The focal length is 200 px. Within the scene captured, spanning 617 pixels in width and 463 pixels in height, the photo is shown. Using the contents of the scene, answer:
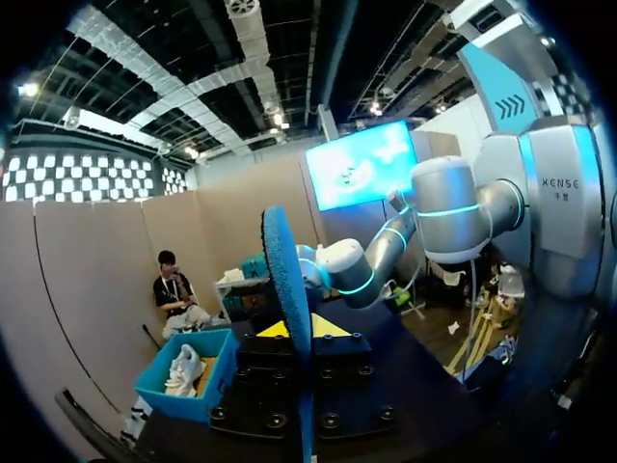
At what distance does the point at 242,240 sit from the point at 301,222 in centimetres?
77.8

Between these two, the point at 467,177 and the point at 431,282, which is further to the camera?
the point at 431,282

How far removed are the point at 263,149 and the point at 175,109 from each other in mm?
3754

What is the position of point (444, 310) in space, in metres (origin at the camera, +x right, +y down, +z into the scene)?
(1.389, 0.739, 1.609)

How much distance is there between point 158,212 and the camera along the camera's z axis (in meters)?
2.024

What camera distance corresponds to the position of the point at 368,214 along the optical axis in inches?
84.55

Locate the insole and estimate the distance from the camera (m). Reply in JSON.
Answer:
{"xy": [287, 289], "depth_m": 0.077}

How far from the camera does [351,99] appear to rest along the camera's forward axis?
5325 millimetres

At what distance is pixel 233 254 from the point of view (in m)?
2.496

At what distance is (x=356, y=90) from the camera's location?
4860 mm

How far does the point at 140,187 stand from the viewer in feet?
14.848

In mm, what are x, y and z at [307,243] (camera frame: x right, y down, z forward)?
(5, 81, 2341)

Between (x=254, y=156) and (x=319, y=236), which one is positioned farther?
(x=254, y=156)

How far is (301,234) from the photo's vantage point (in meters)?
2.334

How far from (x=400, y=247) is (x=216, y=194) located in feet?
7.970

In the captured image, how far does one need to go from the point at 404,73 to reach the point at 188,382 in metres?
6.740

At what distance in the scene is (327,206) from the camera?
2.012 metres

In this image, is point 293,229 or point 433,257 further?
point 293,229
